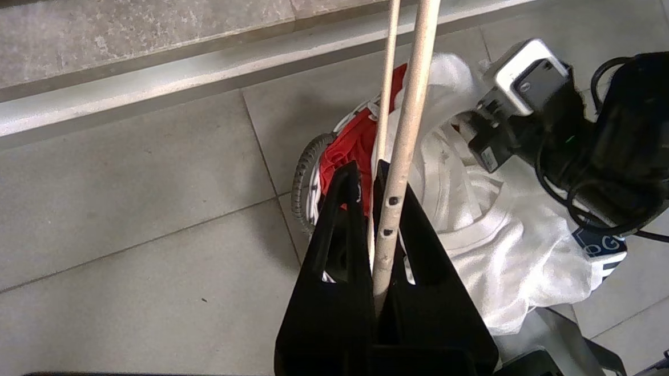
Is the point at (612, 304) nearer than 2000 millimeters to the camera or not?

Yes.

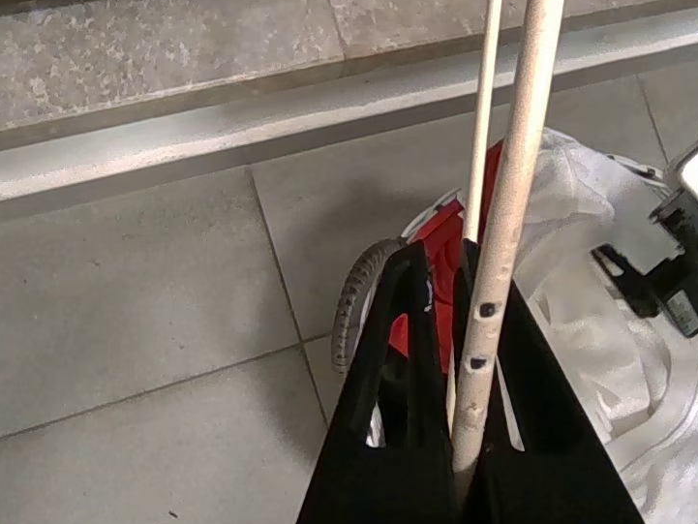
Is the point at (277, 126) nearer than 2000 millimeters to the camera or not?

Yes.

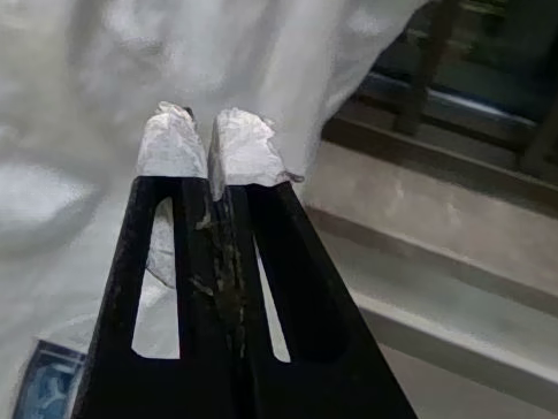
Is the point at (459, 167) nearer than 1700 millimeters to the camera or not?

Yes.

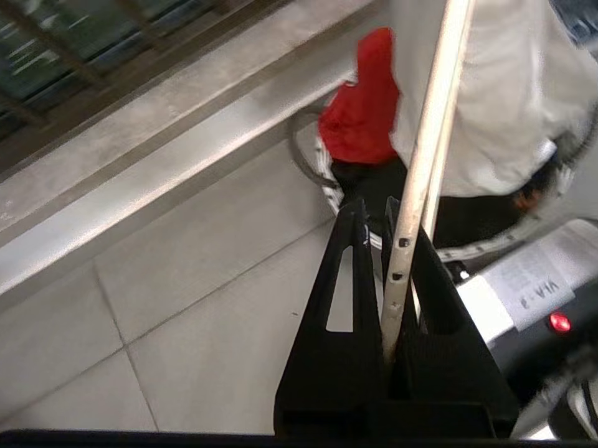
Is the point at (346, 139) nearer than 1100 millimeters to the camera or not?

Yes.

